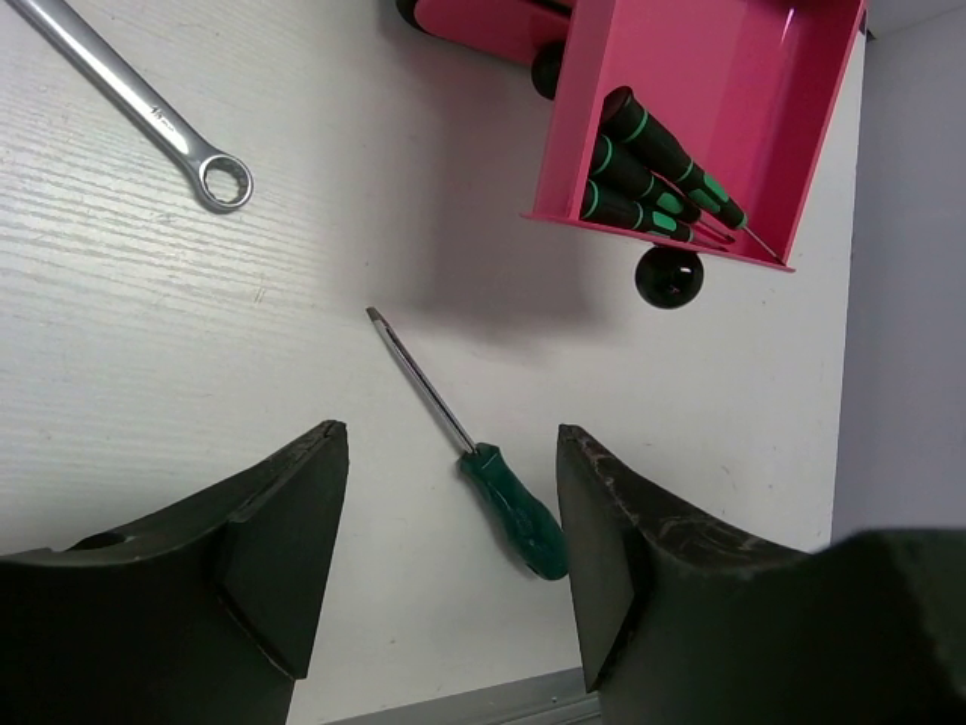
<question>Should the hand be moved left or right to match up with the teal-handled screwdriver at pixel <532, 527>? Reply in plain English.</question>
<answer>Compared with the jaws, the teal-handled screwdriver at pixel <532, 527> is off to the right.</answer>
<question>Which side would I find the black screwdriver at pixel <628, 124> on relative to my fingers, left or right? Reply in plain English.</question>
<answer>The side of the gripper that the black screwdriver at pixel <628, 124> is on is the right.</answer>
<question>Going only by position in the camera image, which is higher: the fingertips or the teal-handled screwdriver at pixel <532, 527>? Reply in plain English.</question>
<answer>In the camera image, the fingertips appear higher than the teal-handled screwdriver at pixel <532, 527>.</answer>
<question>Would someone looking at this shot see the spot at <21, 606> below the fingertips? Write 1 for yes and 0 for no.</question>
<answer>1.</answer>
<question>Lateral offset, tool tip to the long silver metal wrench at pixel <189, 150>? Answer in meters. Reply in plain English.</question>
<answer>Lining my fingers up with the long silver metal wrench at pixel <189, 150> takes a sideways move of 0.114 meters left.</answer>
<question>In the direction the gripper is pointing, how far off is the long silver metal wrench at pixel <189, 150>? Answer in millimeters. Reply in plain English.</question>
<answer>Projected onto the approach axis, the distance from the fingertips to the long silver metal wrench at pixel <189, 150> comes to 144 millimeters.</answer>
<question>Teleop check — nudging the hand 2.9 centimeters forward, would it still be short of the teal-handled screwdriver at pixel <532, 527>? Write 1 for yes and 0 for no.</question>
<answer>1</answer>
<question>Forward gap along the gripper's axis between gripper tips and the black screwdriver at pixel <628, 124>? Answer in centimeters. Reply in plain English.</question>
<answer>In the pointing direction, the distance still to close between the jaws and the black screwdriver at pixel <628, 124> is 13.8 centimeters.</answer>
